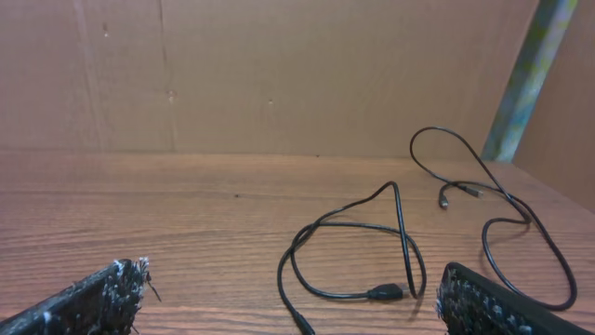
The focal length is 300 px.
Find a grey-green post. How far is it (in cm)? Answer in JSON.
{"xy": [530, 74], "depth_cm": 61.2}
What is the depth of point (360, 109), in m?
0.605
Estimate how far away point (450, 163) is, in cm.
64.3
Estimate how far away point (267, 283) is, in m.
0.323
